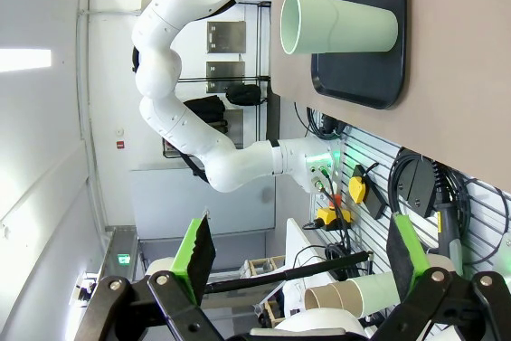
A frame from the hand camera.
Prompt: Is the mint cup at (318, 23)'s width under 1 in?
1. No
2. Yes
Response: 1. No

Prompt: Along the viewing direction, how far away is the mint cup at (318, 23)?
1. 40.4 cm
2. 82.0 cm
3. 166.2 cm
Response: 1. 40.4 cm

